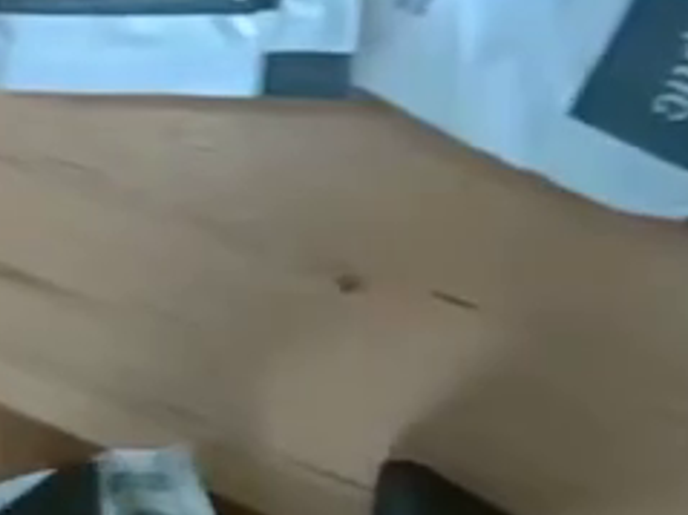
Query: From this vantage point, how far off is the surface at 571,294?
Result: around 9.6 cm
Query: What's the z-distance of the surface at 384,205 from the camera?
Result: around 9.8 cm
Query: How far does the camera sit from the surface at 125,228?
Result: around 10.3 cm
